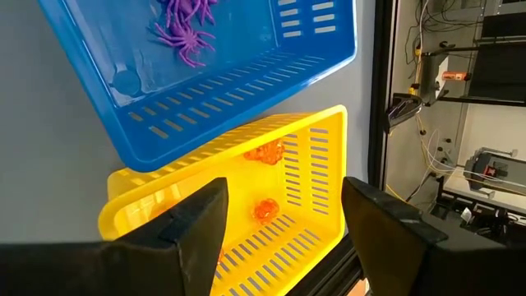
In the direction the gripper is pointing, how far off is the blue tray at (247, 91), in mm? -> Looks like 44 millimetres.
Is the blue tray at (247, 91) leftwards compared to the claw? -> Yes
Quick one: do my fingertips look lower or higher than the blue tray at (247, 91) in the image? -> The fingertips are lower in the image.
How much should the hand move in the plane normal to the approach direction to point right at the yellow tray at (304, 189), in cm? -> Shift 2.6 centimetres to the right and 5.5 centimetres down.
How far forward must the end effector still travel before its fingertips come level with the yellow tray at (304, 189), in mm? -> The yellow tray at (304, 189) is 98 millimetres ahead.
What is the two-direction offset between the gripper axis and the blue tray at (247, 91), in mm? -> The alignment correction needed for the blue tray at (247, 91) in the gripper's own frame is 17 millimetres to the left and 34 millimetres up.
